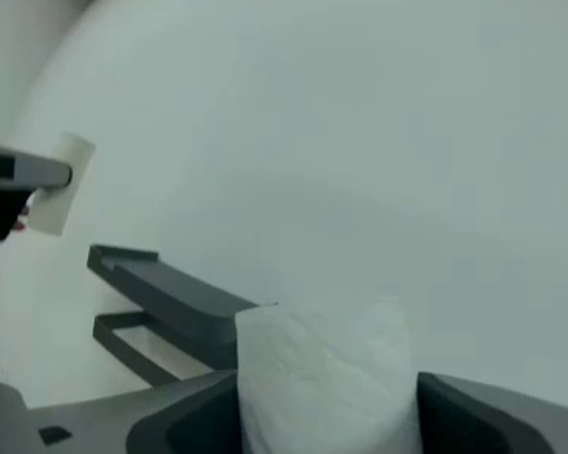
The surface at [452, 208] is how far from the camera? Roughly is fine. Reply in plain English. Relative to the camera, the surface at [452, 208] sits at a depth of 17 centimetres.
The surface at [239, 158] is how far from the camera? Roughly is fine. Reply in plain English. Relative to the camera, the surface at [239, 158] sits at a depth of 27 centimetres.
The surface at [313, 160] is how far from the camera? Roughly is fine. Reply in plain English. Relative to the camera, the surface at [313, 160] sits at a depth of 23 centimetres.
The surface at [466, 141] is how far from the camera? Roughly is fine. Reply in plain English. Relative to the camera, the surface at [466, 141] sits at a depth of 18 centimetres.
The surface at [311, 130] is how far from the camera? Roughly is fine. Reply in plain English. Relative to the camera, the surface at [311, 130] sits at a depth of 24 centimetres.
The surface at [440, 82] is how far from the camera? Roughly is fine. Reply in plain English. Relative to the camera, the surface at [440, 82] sits at a depth of 20 centimetres.
